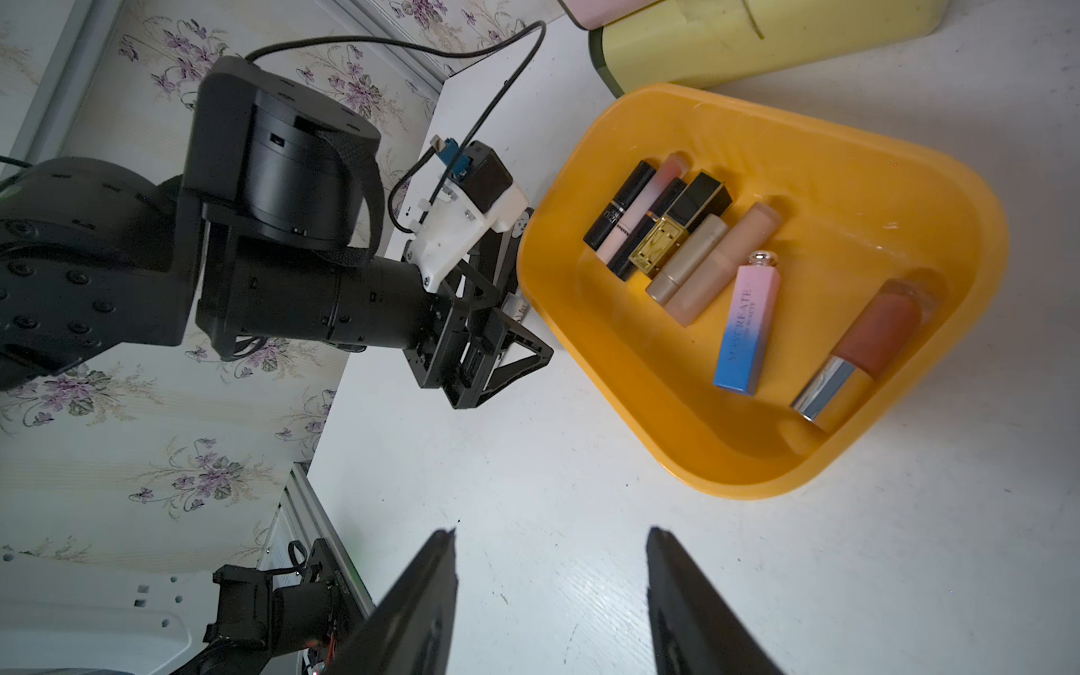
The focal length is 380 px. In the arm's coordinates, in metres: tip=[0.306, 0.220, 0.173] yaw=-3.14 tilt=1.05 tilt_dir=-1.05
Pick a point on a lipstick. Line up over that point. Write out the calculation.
Lipstick: at (643, 174)
Spot straight below the gripper: (741, 525)
Error right in the picture ~ -0.026 m
Error up in the picture ~ 0.237 m
Picture right, in the arm's axes = (cos(yaw), sin(yaw)) = (cos(-3.14), sin(-3.14)) = (-1.000, -0.002)
Picture up, in the arm's axes = (-sin(yaw), cos(yaw)) = (0.002, -1.000)
Move = error right * picture right + error up * picture up = -0.026 * (-1.000, -0.002) + 0.237 * (0.002, -1.000) = (0.026, -0.237) m
Goal = tip + move = (0.306, 0.220) + (0.026, -0.237) = (0.332, -0.017) m
Length of the move = sqrt(0.026**2 + (-0.237)**2) = 0.238 m
Lined up already (within 0.02 m)? 0.238 >= 0.02, so no
